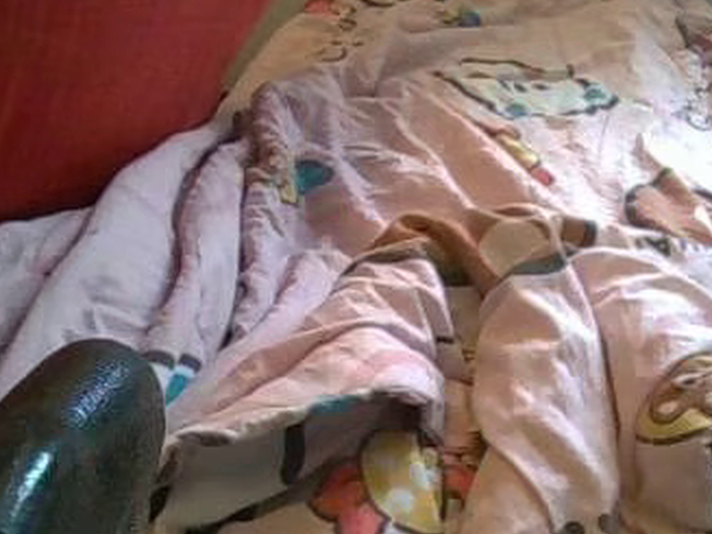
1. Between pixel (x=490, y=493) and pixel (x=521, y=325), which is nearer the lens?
pixel (x=490, y=493)
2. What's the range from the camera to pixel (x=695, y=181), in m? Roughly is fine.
about 0.87 metres
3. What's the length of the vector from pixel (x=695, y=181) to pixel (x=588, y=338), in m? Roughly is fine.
about 0.44 metres
